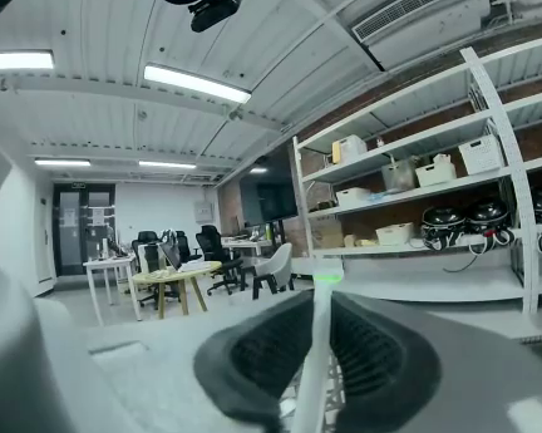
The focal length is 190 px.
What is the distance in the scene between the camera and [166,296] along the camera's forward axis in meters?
3.063

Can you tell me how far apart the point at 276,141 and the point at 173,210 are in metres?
3.382

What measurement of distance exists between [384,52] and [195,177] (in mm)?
5167

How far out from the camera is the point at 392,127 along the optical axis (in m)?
1.701

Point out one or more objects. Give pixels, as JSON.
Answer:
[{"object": "straw", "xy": [309, 393]}]

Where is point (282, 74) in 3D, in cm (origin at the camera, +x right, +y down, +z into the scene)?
(6.5, -187.2, 214.6)

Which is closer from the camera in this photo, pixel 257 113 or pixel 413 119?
pixel 413 119

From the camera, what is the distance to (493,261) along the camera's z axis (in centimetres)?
96.2

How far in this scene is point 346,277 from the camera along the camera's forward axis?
7.008 ft

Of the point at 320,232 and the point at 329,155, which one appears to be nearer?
the point at 320,232

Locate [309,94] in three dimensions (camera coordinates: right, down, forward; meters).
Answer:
(0.512, -1.889, 2.551)

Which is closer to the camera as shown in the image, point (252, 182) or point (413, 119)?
point (413, 119)

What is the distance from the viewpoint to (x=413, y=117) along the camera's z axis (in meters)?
1.466

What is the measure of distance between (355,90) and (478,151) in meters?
1.830

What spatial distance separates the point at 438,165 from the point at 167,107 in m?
3.488

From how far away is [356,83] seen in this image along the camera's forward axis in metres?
1.944

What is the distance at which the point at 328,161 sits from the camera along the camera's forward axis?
250.0 cm

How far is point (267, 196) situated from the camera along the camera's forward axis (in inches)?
85.83
